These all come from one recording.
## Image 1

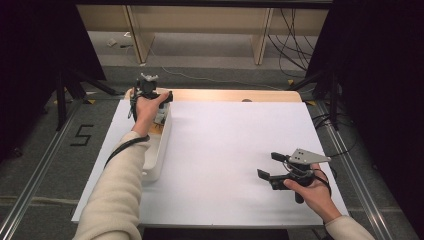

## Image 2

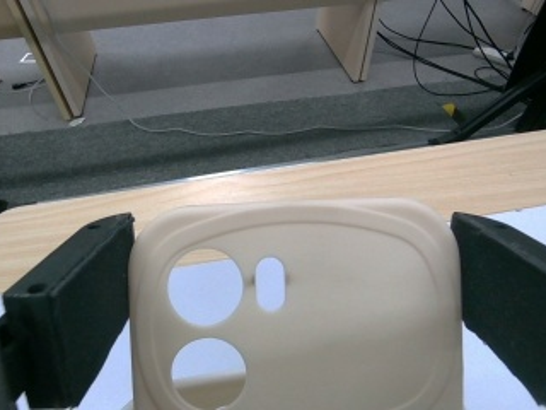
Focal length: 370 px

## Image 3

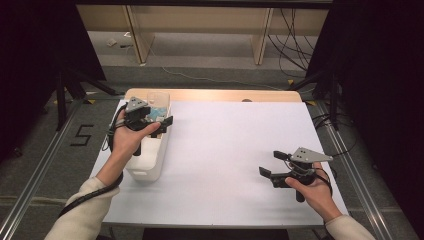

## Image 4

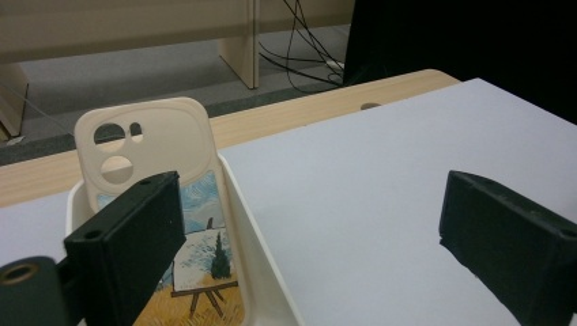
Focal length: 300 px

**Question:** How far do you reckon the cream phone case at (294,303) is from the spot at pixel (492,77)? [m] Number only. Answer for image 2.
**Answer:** 1.87

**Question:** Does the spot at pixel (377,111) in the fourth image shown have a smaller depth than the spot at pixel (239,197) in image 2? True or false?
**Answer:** False.

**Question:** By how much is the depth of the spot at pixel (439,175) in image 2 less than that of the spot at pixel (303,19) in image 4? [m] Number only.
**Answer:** 1.27

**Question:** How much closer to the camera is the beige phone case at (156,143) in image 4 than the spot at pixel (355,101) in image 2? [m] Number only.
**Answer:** 1.31

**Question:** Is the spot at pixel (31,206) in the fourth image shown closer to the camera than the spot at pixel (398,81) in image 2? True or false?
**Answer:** True.

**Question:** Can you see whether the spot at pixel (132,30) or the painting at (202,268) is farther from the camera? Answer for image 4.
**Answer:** spot at pixel (132,30)

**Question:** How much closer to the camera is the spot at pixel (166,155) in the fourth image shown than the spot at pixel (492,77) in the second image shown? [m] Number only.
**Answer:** 1.42

